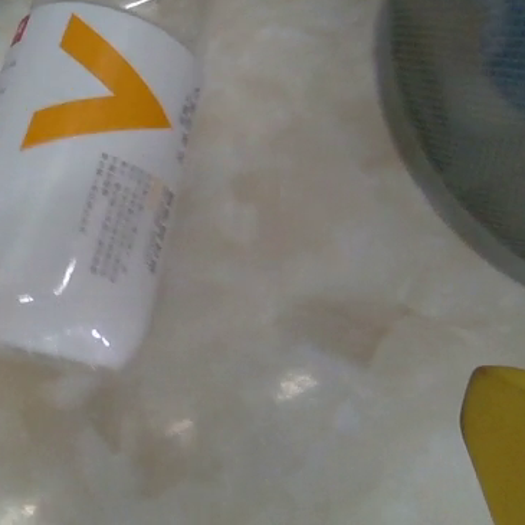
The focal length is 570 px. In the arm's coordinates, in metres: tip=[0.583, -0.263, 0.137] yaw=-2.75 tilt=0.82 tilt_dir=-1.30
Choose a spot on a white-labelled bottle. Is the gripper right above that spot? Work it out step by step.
White-labelled bottle: pixel (95, 180)
Going straight down, the gripper lands at: (137, 394)
Offset right in the picture ≈ -0.018 m
Offset up in the picture ≈ 0.057 m
Picture right, in the arm's axes = (cos(yaw), sin(yaw)) = (cos(-2.75), sin(-2.75)) = (-0.924, -0.382)
Picture up, in the arm's axes = (-sin(yaw), cos(yaw)) = (0.382, -0.924)
Move = offset right · picture right + offset up · picture up = -0.018 · (-0.924, -0.382) + 0.057 · (0.382, -0.924) = (0.038, -0.046) m
New position = tip + move = (0.583, -0.263) + (0.038, -0.046) = (0.621, -0.309) m
Distance to move = √(0.038² + (-0.046)²) = 0.060 m
Lined up (within 0.02 m)? 0.060 ≥ 0.02, so no
